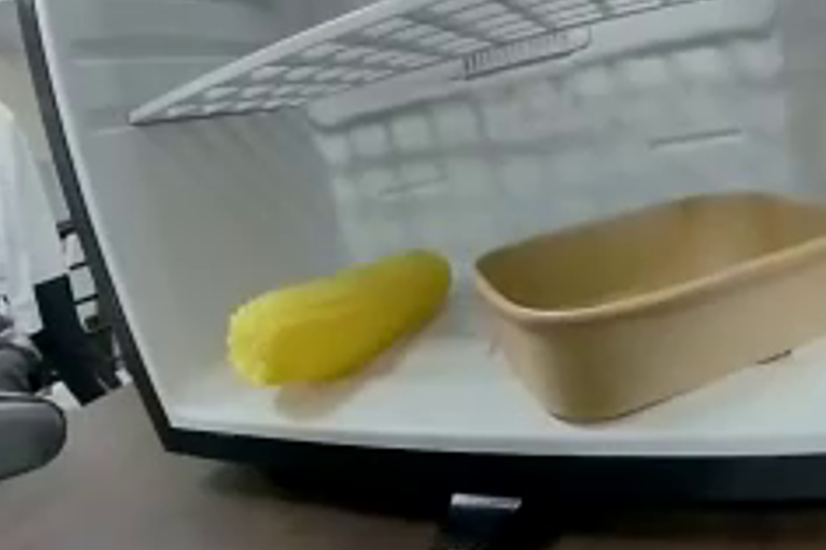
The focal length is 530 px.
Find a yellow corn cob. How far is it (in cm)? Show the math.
Position in the image: (320, 331)
Opposite edges: (329, 278), (356, 368)
Apparent size = sqrt((356 - 329)**2 + (368 - 278)**2) = 94 px
Physical size ~ 5.1 cm
Depth = focal length * physical size / apparent size = 530 * 5.1 / 94 = 28.8 cm
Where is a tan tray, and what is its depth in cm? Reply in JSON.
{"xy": [624, 310], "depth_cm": 16.8}
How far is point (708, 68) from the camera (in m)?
0.306
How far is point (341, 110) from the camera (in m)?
0.414
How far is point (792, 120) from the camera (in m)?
0.287
